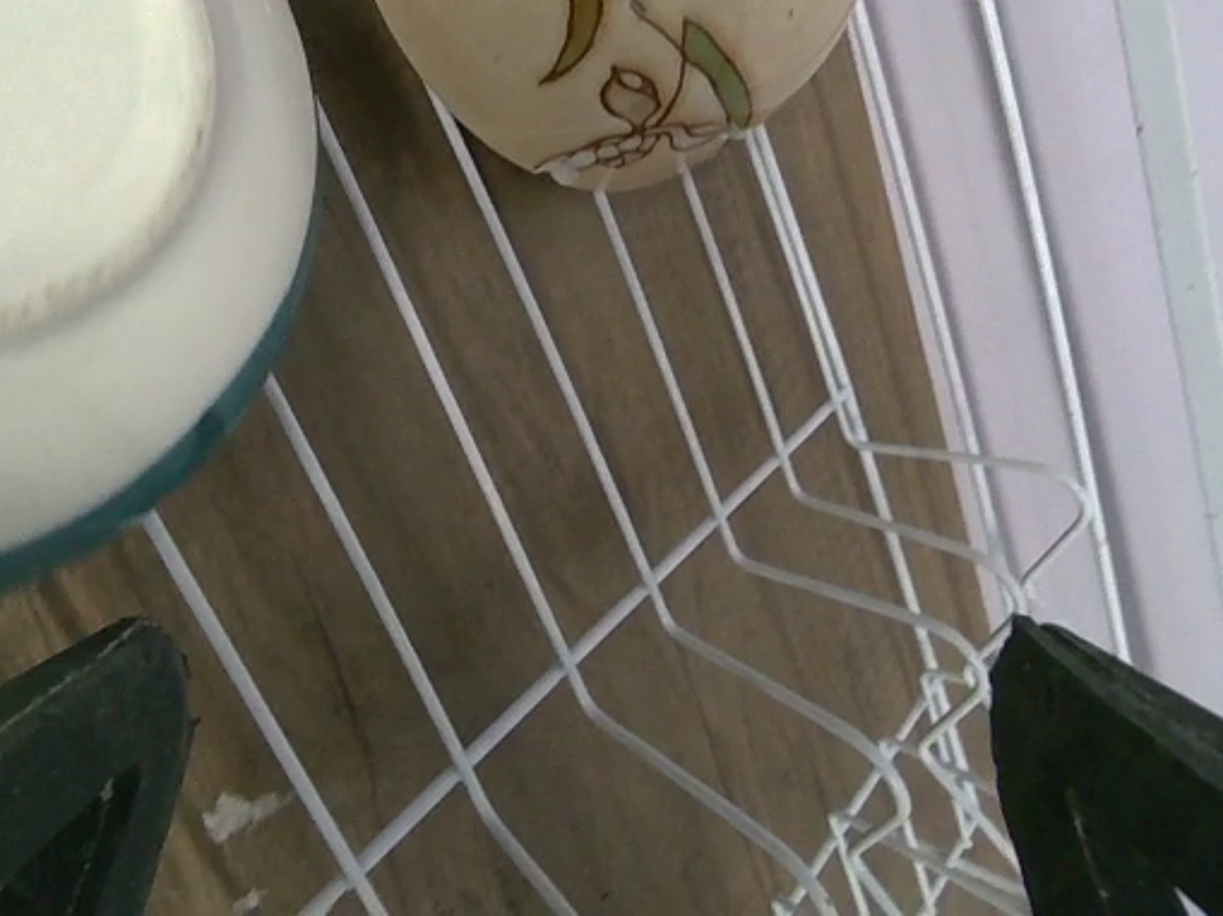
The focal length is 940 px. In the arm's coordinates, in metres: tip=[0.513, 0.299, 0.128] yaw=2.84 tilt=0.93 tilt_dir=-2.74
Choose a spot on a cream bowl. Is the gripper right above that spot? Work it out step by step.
Cream bowl: at (63, 121)
Spot straight below the gripper: (178, 569)
Error right in the picture ~ -0.044 m
Error up in the picture ~ 0.052 m
Picture right, in the arm's axes = (cos(yaw), sin(yaw)) = (cos(2.84), sin(2.84)) = (-0.955, 0.297)
Picture up, in the arm's axes = (-sin(yaw), cos(yaw)) = (-0.297, -0.955)
Move = error right * picture right + error up * picture up = -0.044 * (-0.955, 0.297) + 0.052 * (-0.297, -0.955) = (0.027, -0.063) m
Goal = tip + move = (0.513, 0.299) + (0.027, -0.063) = (0.540, 0.236) m
Distance to move = sqrt(0.027**2 + (-0.063)**2) = 0.069 m
Lined up (within 0.02 m)? 0.069 >= 0.02, so no
